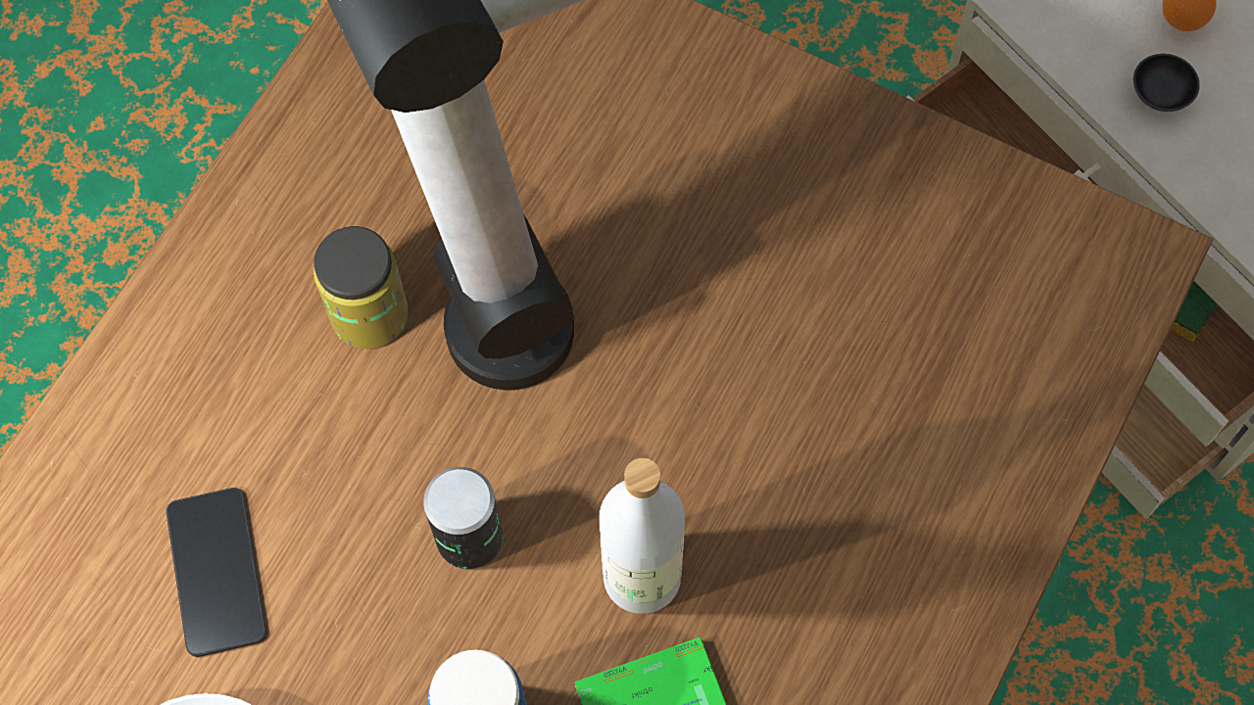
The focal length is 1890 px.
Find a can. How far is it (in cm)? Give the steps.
Pixel: (463, 517)
Edge pixels: (431, 529), (496, 507)
Size in the image = √((496 − 431)² + (529 − 507)²) = 69 px
Real size ≈ 6.3 cm
Depth = focal length × real size ÷ size in the image = 1890 × 6.3 ÷ 69 = 172.6 cm
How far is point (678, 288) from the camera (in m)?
1.973
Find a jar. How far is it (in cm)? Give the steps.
Pixel: (361, 287)
Edge pixels: (322, 300), (399, 274)
Size in the image = √((399 − 322)² + (300 − 274)²) = 81 px
Real size ≈ 7.9 cm
Depth = focal length × real size ÷ size in the image = 1890 × 7.9 ÷ 81 = 184.3 cm
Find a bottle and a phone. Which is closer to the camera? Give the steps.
Bottle: at (642, 540), depth ≈ 164.9 cm
Phone: at (216, 572), depth ≈ 184.9 cm
Comparison: 164.9 < 184.9
Closer to the camera: bottle
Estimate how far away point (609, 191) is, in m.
2.017
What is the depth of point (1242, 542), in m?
2.698
